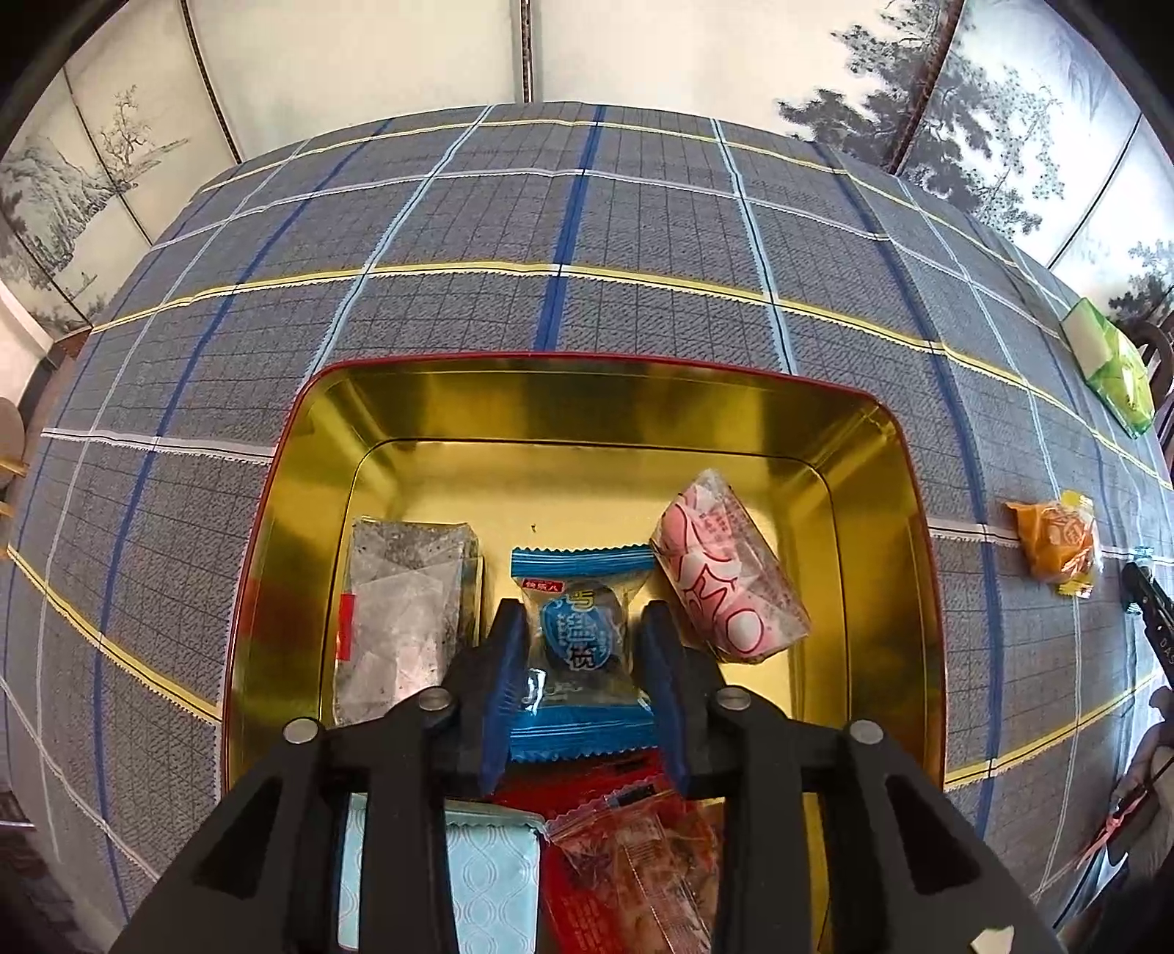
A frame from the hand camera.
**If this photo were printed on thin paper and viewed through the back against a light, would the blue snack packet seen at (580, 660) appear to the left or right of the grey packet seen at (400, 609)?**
Left.

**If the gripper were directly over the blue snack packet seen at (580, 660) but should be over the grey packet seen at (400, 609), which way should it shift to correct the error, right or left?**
Left.

